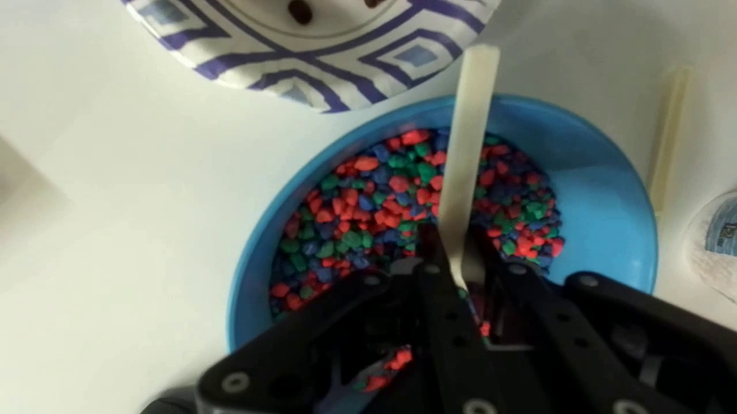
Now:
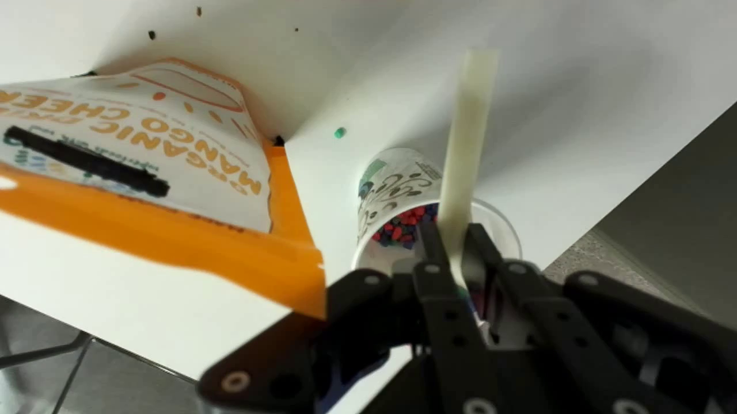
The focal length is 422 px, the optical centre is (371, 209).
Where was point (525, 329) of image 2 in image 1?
on the gripper
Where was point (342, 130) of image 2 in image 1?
out of view
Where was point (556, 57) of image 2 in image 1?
out of view
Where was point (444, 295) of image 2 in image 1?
on the gripper
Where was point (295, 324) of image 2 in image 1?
on the gripper
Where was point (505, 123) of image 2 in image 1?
out of view
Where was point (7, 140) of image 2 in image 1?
out of view
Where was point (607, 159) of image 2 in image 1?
out of view
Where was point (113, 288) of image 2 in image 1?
out of view
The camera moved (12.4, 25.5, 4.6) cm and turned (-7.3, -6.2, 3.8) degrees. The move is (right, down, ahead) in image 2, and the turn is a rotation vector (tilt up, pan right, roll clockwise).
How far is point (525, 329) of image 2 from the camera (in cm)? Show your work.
In image 1: it moves with the camera, so can't triangulate
Depth by eye ≈ 10.2 cm
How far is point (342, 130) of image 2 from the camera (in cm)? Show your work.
In image 1: out of view, so can't triangulate
Depth by eye ≈ 29.3 cm
